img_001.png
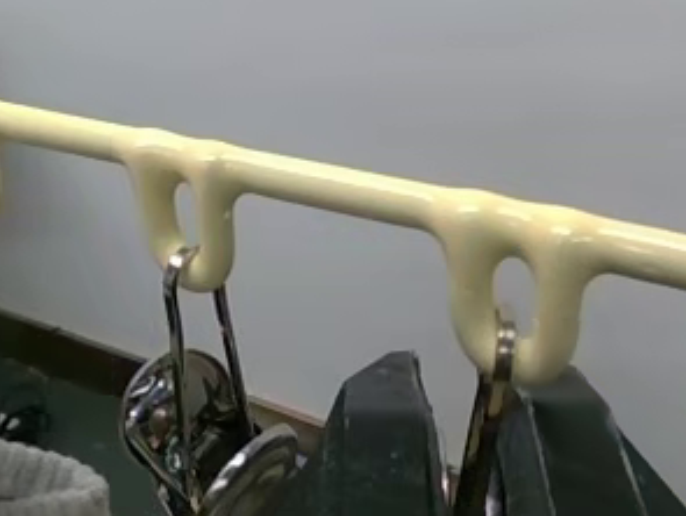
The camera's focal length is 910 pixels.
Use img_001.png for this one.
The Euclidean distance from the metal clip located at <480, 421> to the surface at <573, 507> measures 0.8 inches.
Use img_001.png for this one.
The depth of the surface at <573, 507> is 2.7 inches.
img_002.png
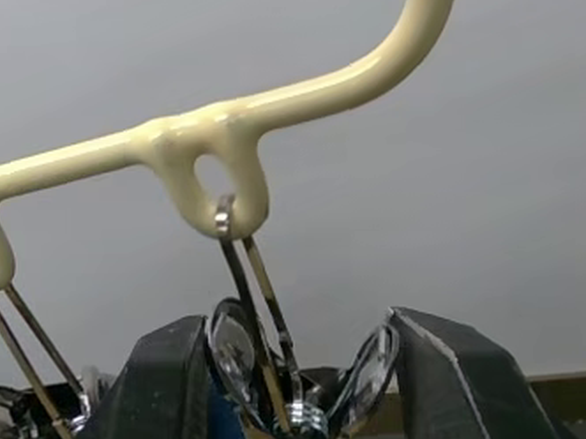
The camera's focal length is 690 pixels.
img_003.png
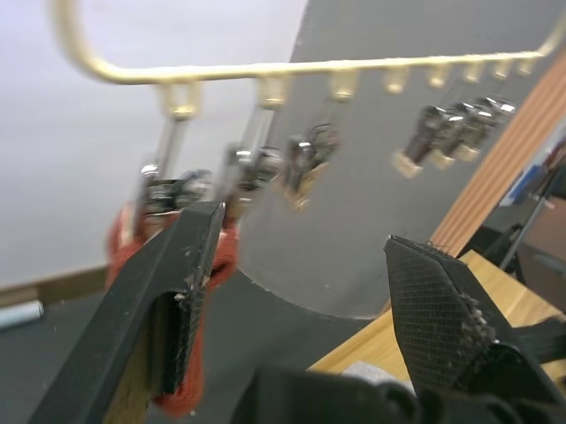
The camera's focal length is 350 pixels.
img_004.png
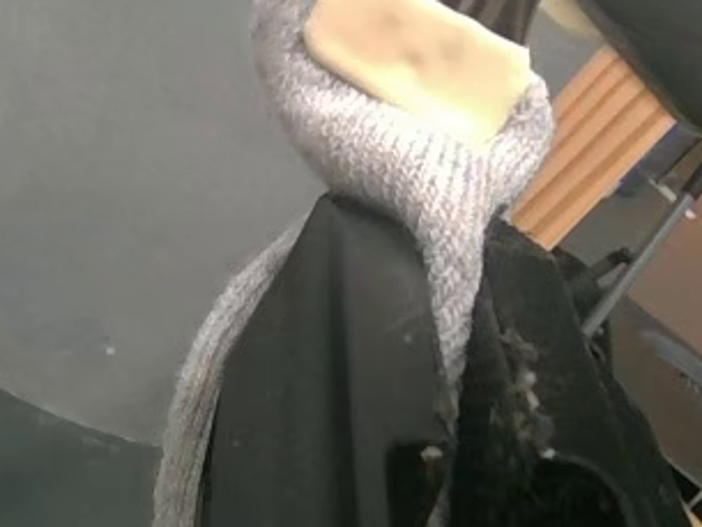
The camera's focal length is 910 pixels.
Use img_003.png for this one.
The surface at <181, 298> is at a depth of 2.5 inches.
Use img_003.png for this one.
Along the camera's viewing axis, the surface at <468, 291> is 2.8 inches out.
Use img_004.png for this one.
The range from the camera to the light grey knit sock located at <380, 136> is 3.2 inches.
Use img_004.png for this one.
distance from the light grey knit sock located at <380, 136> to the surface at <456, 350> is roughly 0.8 inches
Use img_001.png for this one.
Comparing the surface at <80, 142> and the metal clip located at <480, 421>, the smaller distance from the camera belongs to the metal clip located at <480, 421>.
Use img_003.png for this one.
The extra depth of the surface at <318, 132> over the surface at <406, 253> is 5.4 inches.
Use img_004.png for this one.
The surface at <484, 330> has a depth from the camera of 2.9 inches.
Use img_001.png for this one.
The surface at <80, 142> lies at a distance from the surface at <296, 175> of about 1.3 inches.
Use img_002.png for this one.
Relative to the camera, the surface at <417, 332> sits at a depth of 3.7 inches.
